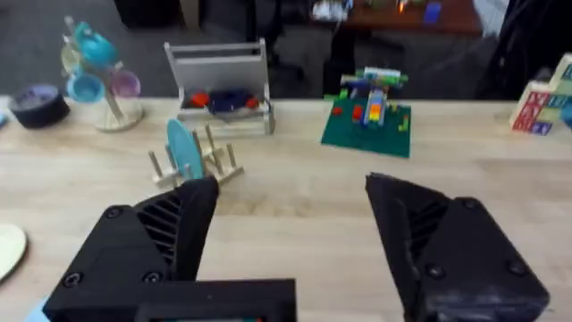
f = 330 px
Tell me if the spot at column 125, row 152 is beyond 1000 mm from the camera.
No.
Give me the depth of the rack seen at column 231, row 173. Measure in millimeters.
549 mm.
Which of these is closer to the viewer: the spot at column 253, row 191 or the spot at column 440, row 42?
The spot at column 253, row 191.
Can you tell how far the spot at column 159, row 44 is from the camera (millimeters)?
3017 mm.
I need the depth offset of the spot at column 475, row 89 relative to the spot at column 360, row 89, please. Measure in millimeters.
1593 mm.
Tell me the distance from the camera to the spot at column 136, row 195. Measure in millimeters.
536 mm.
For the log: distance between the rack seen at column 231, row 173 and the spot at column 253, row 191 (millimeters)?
51 mm.
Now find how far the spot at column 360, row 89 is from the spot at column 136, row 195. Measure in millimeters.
497 mm.
